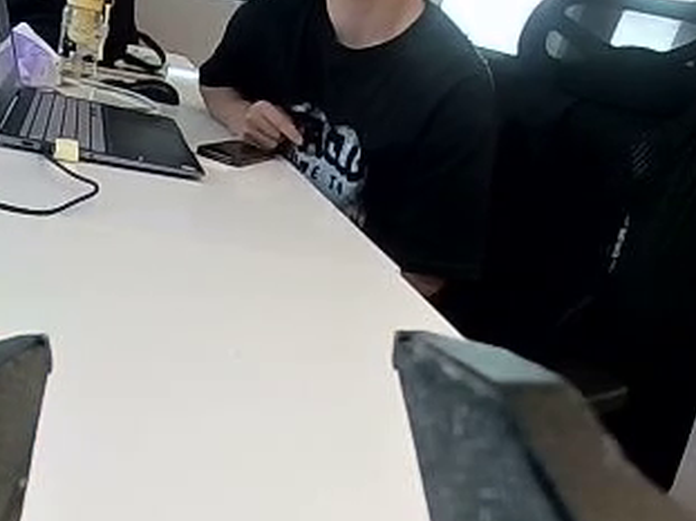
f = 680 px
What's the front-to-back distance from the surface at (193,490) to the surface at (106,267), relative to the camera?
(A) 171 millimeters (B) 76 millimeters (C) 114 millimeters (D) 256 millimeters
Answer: A
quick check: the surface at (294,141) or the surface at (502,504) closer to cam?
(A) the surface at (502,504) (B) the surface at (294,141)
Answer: A
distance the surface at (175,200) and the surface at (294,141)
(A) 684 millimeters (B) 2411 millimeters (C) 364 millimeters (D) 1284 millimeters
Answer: C
